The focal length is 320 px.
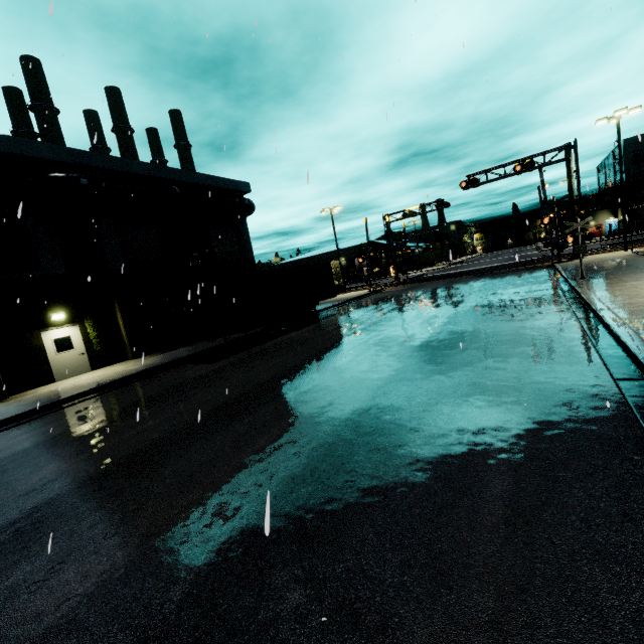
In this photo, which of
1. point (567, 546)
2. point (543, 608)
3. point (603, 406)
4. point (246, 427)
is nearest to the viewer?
point (543, 608)

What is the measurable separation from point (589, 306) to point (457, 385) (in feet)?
23.2

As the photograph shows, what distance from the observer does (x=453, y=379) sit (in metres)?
6.98

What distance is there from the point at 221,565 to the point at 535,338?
29.2ft

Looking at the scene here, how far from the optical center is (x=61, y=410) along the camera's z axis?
1083cm

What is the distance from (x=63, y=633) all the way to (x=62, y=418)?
29.2 ft

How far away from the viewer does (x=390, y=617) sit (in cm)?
253

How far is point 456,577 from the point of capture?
9.00 feet

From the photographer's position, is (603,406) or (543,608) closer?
(543,608)

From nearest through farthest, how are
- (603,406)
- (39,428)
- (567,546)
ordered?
(567,546)
(603,406)
(39,428)

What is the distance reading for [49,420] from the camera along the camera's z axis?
9.91 meters

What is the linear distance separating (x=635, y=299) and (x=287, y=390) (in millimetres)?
10756

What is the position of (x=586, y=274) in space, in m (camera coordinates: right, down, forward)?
(13.74, -2.49, 16.75)

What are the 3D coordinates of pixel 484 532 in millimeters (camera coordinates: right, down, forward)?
(1572, 2040, 3115)

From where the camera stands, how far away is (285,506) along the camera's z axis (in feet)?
13.2

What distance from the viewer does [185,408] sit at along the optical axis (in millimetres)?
8555

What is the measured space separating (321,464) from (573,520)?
116 inches

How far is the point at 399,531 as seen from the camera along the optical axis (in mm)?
3314

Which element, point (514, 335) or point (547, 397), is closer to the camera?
point (547, 397)

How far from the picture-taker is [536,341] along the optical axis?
844 cm

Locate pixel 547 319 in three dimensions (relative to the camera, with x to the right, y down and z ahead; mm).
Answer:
(7295, -81, 10398)

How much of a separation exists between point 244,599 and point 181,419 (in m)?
5.57

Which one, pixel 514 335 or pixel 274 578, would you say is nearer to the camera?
pixel 274 578
